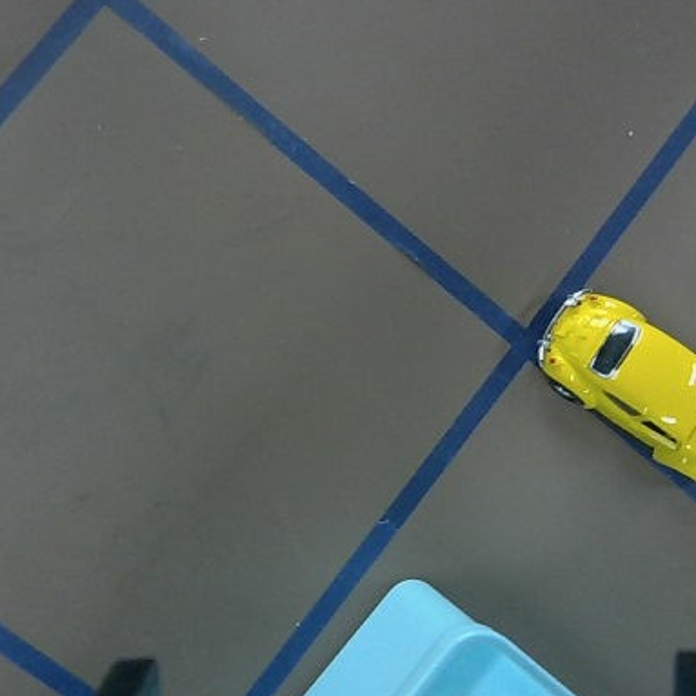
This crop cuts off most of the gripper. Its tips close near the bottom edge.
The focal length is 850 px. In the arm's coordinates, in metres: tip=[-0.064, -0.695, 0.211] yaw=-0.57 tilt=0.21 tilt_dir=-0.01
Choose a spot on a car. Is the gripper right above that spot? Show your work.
Car: at (606, 358)
Spot straight below the gripper: (290, 503)
Gap right in the picture ≈ 0.131 m
Gap up in the picture ≈ 0.060 m
Picture right, in the arm's axes = (cos(yaw), sin(yaw)) = (cos(-0.57), sin(-0.57)) = (0.842, -0.540)
Picture up, in the arm's axes = (-sin(yaw), cos(yaw)) = (0.540, 0.842)
Move = gap right * picture right + gap up * picture up = 0.131 * (0.842, -0.540) + 0.060 * (0.540, 0.842) = (0.143, -0.020) m
Goal = tip + move = (-0.064, -0.695) + (0.143, -0.020) = (0.079, -0.715) m
Distance to move = sqrt(0.143^2 + (-0.020)^2) = 0.144 m
Lined up (within 0.02 m)? 0.144 >= 0.02, so no
